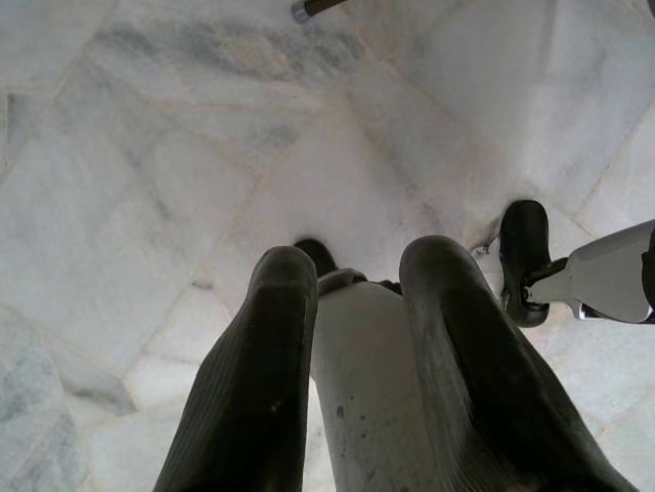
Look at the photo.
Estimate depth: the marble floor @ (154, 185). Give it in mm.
614
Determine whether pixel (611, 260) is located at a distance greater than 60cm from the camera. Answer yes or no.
No
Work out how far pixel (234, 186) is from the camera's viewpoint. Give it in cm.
61.5
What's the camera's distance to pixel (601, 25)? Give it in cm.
61.6
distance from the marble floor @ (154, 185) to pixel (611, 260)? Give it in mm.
591
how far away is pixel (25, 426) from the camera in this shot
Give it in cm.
64.3
